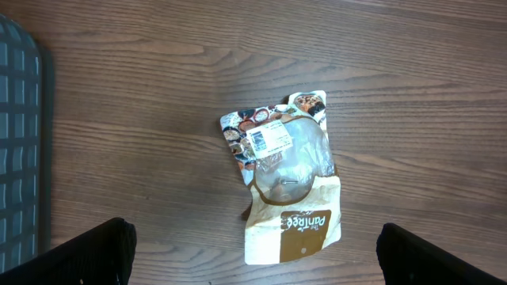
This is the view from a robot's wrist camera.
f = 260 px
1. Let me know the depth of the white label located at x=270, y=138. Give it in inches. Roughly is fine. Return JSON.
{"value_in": 12}
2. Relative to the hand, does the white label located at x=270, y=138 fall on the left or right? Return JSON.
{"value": "right"}
